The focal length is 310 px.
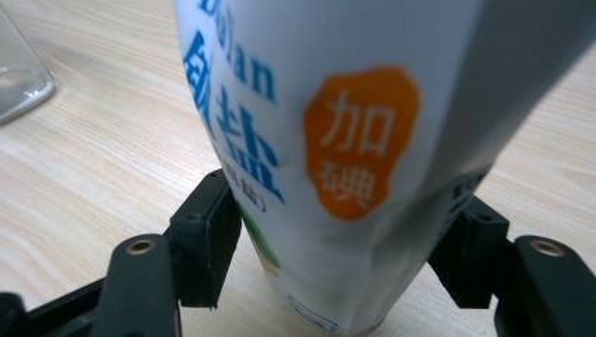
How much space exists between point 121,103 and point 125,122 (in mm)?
23

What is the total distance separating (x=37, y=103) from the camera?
0.204 m

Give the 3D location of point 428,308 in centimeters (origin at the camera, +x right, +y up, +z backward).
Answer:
(5.5, -5.9, -12.7)

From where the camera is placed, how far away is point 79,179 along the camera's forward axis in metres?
0.167

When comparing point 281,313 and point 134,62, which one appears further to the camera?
point 134,62

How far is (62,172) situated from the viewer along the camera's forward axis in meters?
0.170

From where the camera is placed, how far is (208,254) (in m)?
0.069

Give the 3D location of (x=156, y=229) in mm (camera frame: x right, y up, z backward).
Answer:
(-68, -30, -148)

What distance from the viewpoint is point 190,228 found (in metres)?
0.068

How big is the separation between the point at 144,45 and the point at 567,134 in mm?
322

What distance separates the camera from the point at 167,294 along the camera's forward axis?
2.05 inches

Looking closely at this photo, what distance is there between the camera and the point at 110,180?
0.167 m

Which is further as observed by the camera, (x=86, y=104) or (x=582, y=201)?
(x=86, y=104)

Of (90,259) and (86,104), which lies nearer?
(90,259)

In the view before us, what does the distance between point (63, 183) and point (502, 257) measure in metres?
0.199

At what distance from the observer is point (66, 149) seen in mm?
181

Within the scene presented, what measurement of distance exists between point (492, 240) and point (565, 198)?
13.7cm
